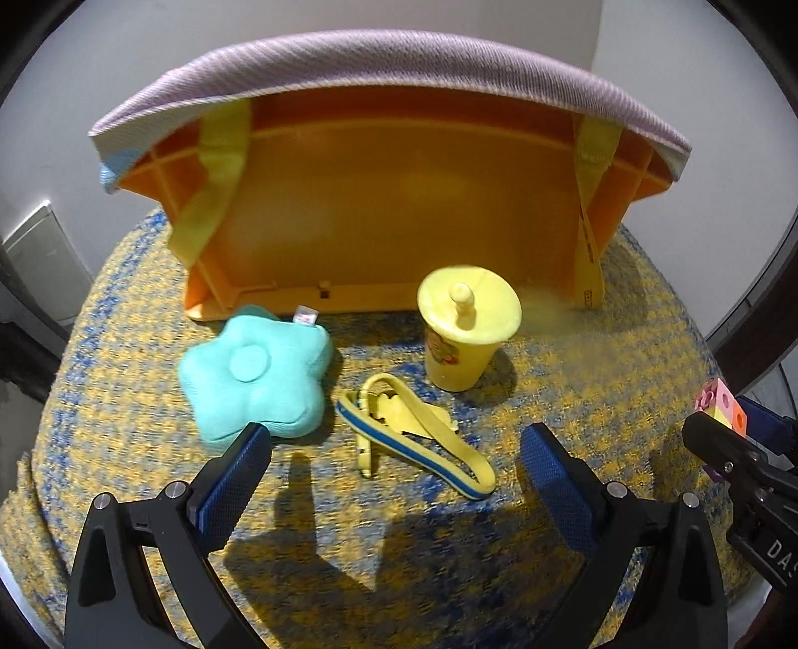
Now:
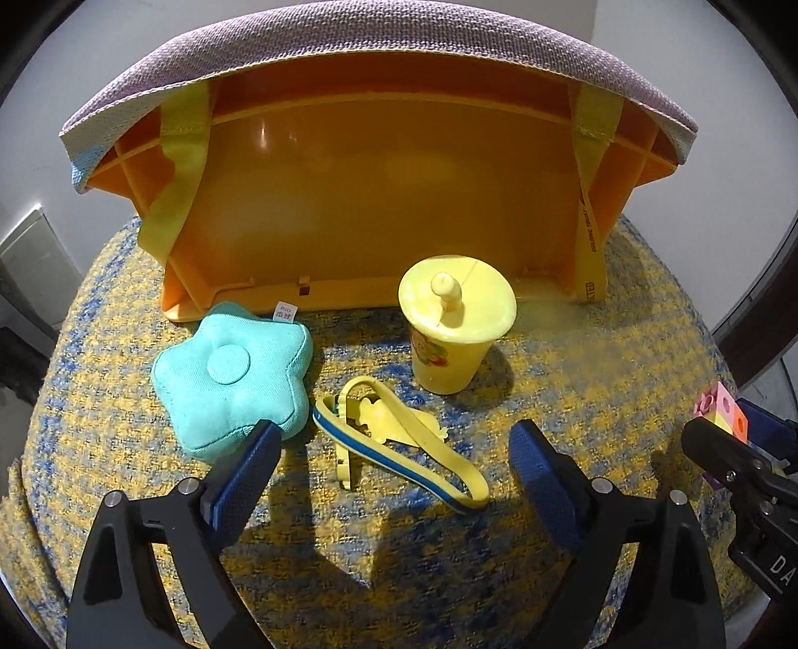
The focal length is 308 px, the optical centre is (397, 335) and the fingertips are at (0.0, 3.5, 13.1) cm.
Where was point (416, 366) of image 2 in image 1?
[429, 365]
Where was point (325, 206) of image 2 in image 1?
[348, 217]
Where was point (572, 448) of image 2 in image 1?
[570, 442]
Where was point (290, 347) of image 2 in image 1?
[309, 348]
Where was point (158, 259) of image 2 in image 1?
[182, 260]
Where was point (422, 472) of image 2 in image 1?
[438, 460]
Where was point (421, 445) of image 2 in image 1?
[434, 437]
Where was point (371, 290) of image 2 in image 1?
[387, 295]
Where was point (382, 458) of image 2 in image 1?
[401, 447]
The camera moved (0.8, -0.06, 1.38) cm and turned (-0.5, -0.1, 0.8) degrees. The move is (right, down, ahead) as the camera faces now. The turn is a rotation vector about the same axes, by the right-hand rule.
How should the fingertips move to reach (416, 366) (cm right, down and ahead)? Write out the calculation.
Same point in image 1: (429, 365)
Lens distortion: small
Without the rotation = (429, 365) rotated by (0.5, 0.1, -0.8) degrees = (430, 362)
Parallax in x = 430 − 416 = 14 px
Pixels from centre = 430 − 397 = 33 px
Depth = (focal length × move right − pixels from centre × move ahead) ÷ parallax = (308 × 0.8 − 33 × 1.38) ÷ 14 = (246.4 − 45.54) ÷ 14 = 200.86 ÷ 14 = 14.3 cm
Right of the camera = (x − centre x) × depth ÷ focal length = (416 − 397) × 14.3 ÷ 308 = 0.9 cm
Down from the camera = (y − centre y) × depth ÷ focal length = (366 − 335) × 14.3 ÷ 308 = 1.4 cm
From the fingertips = (right, down, depth) − fingertips = (0.9, 1.4, 14.3) − (0.0, 3.5, 13.1) = (0.9, -2.1, 1.2) cm
Would the fingertips close on that exact spot? no
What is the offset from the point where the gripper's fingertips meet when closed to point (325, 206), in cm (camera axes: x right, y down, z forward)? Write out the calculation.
Same point in image 1: (348, 217)
Lens distortion: too large to triangulate
Depth ≈ 13.5 cm
Right of the camera ≈ -3.4 cm
Down from the camera ≈ -6.1 cm
From the fingertips = (right, down, depth) − fingertips = (-3.4, -6.1, 13.5) − (0.0, 3.5, 13.1) = (-3.4, -9.6, 0.4) cm
Would the fingertips close on that exact spot? no
